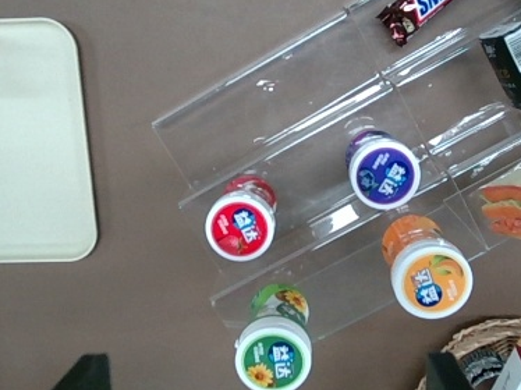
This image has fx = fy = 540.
**Question:** Compute the distance along the gripper's forward axis from the finger tips to the cap at column 273, row 357.
**Answer:** 21.8 cm along the approach axis.

